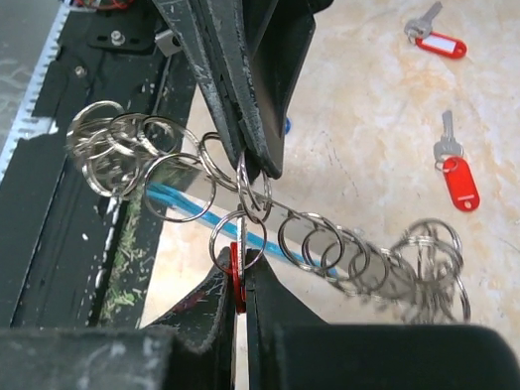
(1) If a waterline drawn on the image rose steadily from its bottom edge, which of the red tag located at (438,43) or the red-tagged key located at (461,187) would it reach first?
Solution: The red-tagged key
(2) In a list sorted by decreasing x-coordinate, would an object exactly at the image centre come before or after the red-tagged key located at (461,187)?
Solution: After
(3) Which half, bottom or top, does the red tag located at (438,43) occupy after the frame is given a three-quarter turn clockwise?
Solution: Top
